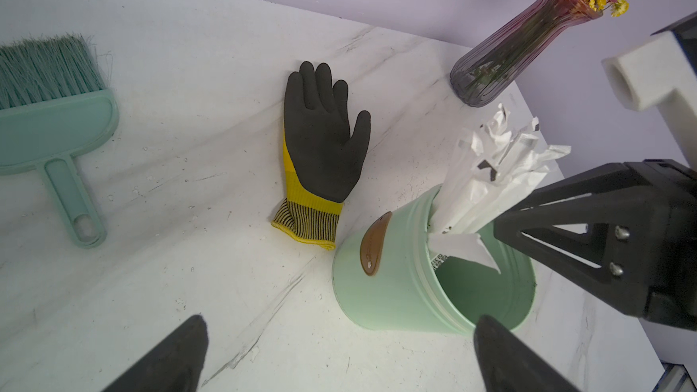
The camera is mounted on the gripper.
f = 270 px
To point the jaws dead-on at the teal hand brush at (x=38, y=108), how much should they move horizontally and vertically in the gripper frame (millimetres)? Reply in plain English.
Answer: You'd move 265 mm to the left and 34 mm up.
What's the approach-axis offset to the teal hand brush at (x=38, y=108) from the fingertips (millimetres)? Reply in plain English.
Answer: Looks like 171 mm.
